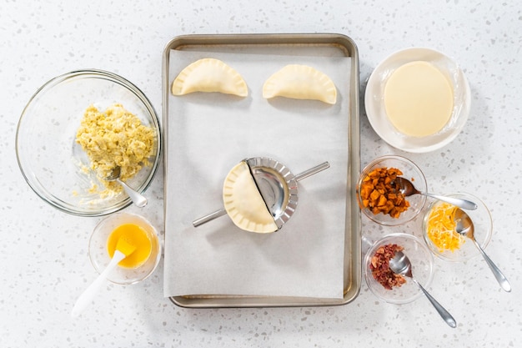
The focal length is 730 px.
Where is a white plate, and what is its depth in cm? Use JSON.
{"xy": [379, 104], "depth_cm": 121.2}
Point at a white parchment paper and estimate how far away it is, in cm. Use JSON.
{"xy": [234, 142], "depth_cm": 119.7}
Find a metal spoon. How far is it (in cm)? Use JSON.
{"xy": [469, 233], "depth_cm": 120.0}
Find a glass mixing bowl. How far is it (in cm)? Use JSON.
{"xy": [61, 147], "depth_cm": 120.5}
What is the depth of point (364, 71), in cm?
122.6
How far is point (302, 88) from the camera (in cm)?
118.5
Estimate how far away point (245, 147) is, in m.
1.198
